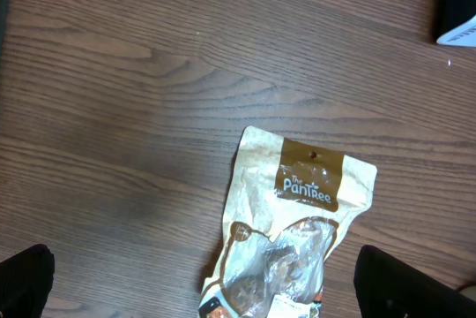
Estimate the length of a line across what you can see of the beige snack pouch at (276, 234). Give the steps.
Real span ≈ 13.0 cm
Edge pixels: (222, 221), (333, 249)
Span in the image = sqrt((333 - 222)^2 + (249 - 221)^2) = 114 px
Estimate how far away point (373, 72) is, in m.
0.30
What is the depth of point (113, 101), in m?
0.29
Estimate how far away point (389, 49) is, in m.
0.30
